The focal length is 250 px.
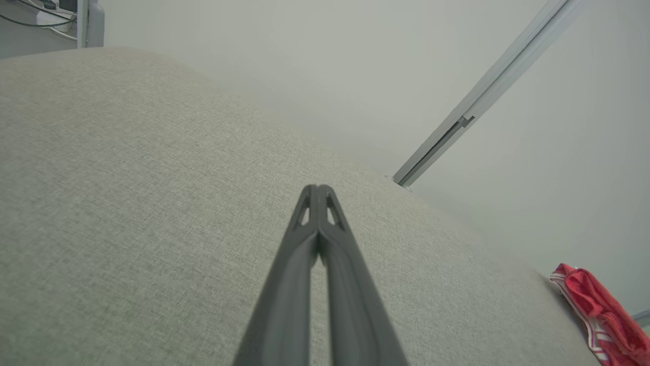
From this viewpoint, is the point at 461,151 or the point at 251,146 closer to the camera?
the point at 251,146

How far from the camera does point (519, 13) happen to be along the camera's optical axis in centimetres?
52.7

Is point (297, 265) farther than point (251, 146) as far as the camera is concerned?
No

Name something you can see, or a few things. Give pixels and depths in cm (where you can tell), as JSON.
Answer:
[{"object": "grey post", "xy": [487, 86], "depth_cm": 61.3}, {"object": "grey table", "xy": [127, 203], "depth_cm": 18.4}, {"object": "red garment", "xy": [602, 317]}]

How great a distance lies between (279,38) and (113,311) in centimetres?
66.6

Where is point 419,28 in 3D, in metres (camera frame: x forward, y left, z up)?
(0.577, -0.222, 0.341)

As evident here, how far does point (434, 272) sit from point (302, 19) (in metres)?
0.622

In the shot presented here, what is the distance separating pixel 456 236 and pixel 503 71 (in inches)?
17.73

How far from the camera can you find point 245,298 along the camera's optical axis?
0.573ft

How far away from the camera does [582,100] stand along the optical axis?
0.584 metres

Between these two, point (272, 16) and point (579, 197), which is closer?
point (272, 16)

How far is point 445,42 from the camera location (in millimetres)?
582

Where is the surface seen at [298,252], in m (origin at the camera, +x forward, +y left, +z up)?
(0.072, 0.008, -0.023)

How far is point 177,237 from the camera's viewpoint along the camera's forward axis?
18.4cm

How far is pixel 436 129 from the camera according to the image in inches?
27.15

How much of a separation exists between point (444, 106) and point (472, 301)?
1.670ft

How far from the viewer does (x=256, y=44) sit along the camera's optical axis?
2.169 feet

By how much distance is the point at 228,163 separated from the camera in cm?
26.8
